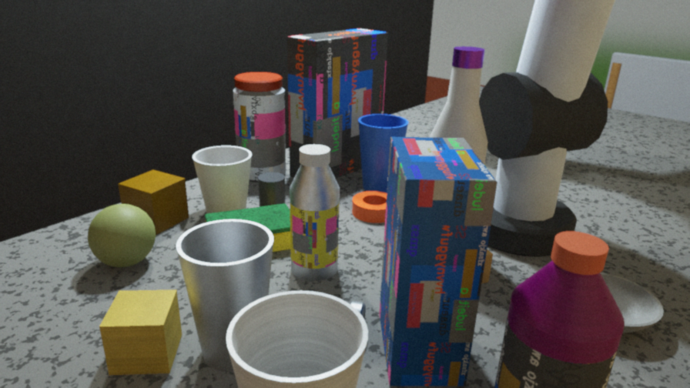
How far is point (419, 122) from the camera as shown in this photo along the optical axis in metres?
1.108

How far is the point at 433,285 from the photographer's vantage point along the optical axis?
1.239ft

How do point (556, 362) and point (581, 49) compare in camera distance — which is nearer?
point (556, 362)

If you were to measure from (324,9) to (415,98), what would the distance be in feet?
1.604

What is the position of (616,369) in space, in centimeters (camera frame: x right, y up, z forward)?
(22.7, -14.7, 44.0)

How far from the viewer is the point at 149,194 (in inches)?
24.02

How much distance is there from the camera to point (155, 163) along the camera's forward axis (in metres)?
0.935

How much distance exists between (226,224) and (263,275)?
6.3 centimetres

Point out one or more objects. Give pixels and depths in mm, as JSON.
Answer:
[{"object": "cup", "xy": [378, 148], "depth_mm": 725}, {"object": "jar", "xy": [261, 121], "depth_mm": 744}, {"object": "block", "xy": [157, 198], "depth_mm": 619}, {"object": "box", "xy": [334, 92], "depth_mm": 751}]

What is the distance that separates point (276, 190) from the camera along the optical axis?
673 mm

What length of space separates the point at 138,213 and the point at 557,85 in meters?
0.455

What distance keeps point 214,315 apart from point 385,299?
14.3 cm

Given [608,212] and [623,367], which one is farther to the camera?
[608,212]

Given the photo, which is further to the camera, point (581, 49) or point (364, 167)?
point (364, 167)

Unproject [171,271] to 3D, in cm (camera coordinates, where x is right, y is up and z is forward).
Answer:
(-18.5, -8.2, 55.9)

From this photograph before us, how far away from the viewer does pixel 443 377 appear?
1.353 feet

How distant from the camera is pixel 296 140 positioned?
78.0cm

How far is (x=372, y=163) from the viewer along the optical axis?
740 mm
